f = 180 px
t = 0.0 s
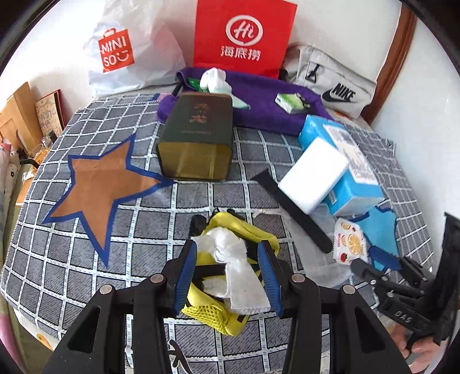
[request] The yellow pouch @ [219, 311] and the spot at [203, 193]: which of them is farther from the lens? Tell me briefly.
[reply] It would be the spot at [203, 193].
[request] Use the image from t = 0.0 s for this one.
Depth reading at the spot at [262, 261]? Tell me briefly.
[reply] 10.1 cm, roughly.
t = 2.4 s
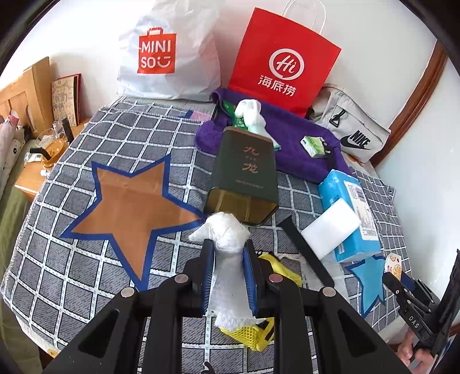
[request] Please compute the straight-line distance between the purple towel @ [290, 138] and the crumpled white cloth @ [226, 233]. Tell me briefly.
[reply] Somewhere around 34.8 cm.
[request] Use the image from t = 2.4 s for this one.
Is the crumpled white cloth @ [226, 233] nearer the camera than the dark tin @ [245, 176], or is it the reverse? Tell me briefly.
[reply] The crumpled white cloth is nearer the lens.
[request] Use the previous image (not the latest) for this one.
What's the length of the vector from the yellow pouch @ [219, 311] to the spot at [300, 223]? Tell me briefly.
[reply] Close to 13.6 cm.
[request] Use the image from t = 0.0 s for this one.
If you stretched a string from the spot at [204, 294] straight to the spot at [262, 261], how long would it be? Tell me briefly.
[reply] Looks like 5.8 cm.
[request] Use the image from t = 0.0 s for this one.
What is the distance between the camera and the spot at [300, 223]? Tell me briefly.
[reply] Around 19.7 cm.
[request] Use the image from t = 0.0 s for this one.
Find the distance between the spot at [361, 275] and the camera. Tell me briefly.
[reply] I'd estimate 14.0 cm.
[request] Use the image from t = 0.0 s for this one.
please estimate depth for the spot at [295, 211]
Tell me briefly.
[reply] Around 20.5 cm.
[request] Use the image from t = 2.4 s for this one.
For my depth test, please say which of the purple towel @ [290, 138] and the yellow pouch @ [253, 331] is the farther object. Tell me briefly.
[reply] Farther: the purple towel
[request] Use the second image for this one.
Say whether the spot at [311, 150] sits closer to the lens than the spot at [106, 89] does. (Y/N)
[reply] Y
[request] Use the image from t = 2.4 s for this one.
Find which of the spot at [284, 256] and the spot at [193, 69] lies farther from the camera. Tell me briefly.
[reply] The farther one is the spot at [193, 69].
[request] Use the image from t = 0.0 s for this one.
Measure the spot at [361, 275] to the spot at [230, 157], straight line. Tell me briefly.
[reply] Best guess: 19.7 cm.
